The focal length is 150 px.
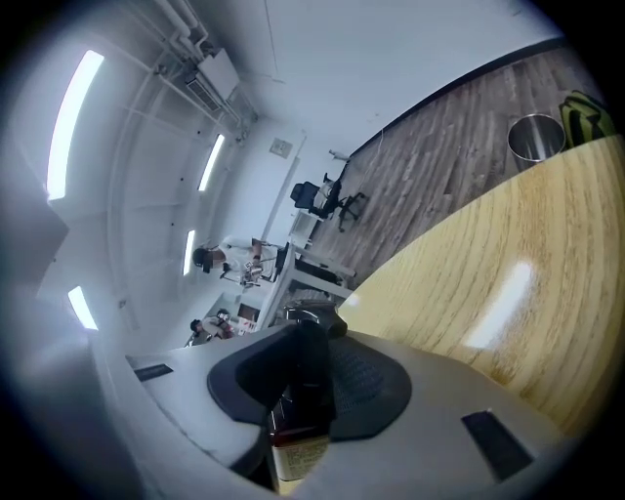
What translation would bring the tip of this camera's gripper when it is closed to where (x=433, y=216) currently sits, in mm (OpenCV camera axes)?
(938, -316, 822)

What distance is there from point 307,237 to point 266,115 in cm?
430.8

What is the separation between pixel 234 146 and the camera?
12.532 ft

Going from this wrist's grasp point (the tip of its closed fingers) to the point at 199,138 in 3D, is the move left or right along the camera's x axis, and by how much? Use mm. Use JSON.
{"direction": "left", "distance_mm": 2662}

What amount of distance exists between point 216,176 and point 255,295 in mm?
4576

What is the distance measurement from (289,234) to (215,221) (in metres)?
2.779

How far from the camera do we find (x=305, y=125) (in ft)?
11.495

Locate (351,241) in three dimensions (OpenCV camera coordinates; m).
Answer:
(0.595, -0.134, 2.150)

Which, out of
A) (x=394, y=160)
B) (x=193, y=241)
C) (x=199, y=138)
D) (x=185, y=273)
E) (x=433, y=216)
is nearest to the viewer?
(x=433, y=216)

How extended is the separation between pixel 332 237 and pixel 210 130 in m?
4.031

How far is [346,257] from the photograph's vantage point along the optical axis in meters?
2.118

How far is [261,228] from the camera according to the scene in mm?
5019

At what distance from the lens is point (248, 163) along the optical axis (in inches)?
167.57

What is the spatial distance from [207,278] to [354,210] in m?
6.029

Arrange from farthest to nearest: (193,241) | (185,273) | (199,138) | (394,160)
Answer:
1. (193,241)
2. (185,273)
3. (199,138)
4. (394,160)

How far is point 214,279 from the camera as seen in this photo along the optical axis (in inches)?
210.78

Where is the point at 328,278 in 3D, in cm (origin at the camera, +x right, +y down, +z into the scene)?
(22.1, 35.1, 182.1)

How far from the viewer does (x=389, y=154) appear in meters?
1.939

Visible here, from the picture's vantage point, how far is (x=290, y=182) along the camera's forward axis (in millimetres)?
4645

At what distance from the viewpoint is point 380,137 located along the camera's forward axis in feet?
8.347

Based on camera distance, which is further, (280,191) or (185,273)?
(280,191)

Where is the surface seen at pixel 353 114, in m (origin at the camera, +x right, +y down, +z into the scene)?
(0.860, -2.779, 2.336)

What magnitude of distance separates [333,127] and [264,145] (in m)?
2.334

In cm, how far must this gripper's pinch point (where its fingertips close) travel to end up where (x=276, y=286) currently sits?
89.9

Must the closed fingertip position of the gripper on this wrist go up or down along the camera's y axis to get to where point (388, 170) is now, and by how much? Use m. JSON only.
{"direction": "up", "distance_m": 1.205}

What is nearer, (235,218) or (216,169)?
(216,169)

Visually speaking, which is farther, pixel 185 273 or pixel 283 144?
pixel 283 144
